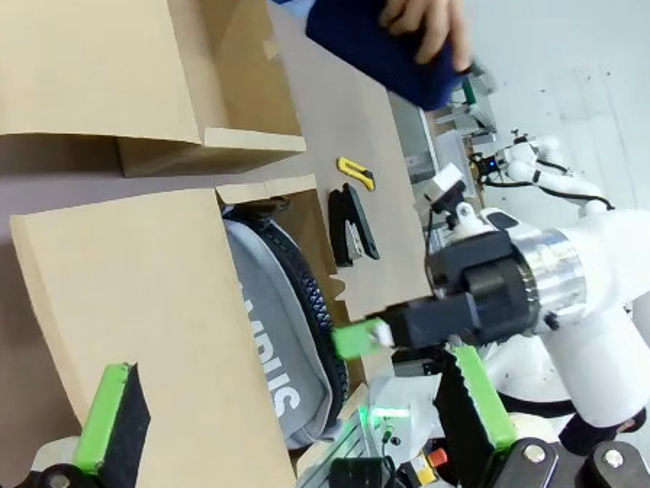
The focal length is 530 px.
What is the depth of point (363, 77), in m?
1.048
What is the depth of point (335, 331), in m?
0.405
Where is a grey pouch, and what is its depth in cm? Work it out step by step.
Pixel: (285, 302)
Edges: (259, 216), (325, 437)
Span in pixels = sqrt((325 - 259)^2 + (437 - 216)^2) = 231 px
Physical span: about 19.7 cm
Distance = focal length * physical span / span in pixels = 530 * 19.7 / 231 = 45.2 cm
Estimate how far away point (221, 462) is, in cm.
29.7
